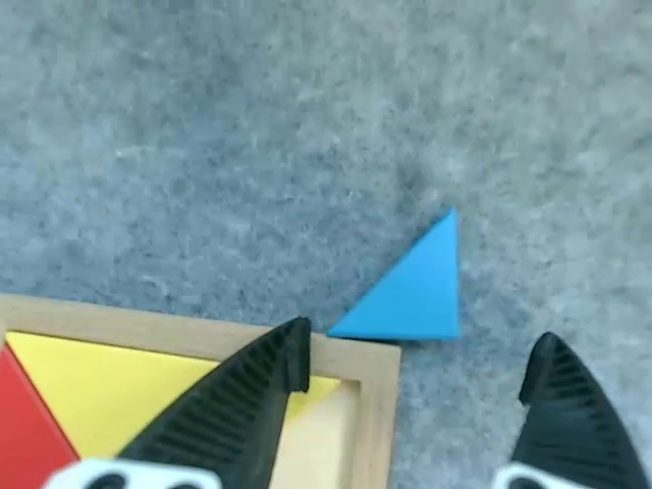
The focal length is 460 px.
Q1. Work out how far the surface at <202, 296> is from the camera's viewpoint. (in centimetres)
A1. It's about 13.4 centimetres away.

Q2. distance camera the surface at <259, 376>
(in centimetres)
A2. Close to 9.8 centimetres.

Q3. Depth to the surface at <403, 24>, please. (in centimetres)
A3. It's 13.5 centimetres away.

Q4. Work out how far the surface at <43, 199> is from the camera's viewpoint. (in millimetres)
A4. Depth: 143 millimetres.

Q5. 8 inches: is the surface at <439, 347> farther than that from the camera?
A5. No

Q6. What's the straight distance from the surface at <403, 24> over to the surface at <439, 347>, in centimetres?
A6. I'd say 9.3 centimetres.

